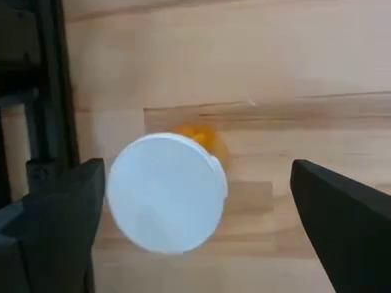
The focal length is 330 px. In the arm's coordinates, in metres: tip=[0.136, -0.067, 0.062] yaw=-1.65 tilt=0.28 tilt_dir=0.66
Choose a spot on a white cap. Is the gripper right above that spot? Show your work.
White cap: at (167, 193)
Where the gripper would land: (202, 164)
Error right in the image ≈ -0.014 m
Error up in the image ≈ -0.013 m
Image right, in the arm's axes = (cos(yaw), sin(yaw)) = (cos(-1.65), sin(-1.65)) = (-0.079, -0.997)
Image up, in the arm's axes = (-sin(yaw), cos(yaw)) = (0.997, -0.079)
Move = error right × image right + error up × image up = -0.014 × (-0.079, -0.997) + (-0.013) × (0.997, -0.079) = (-0.012, 0.015) m
New position = tip + move = (0.136, -0.067) + (-0.012, 0.015) = (0.124, -0.052) m
Distance to move = √((-0.012)² + 0.015²) = 0.019 m
Lined up (within 0.02 m)? 0.019 < 0.02, so yes
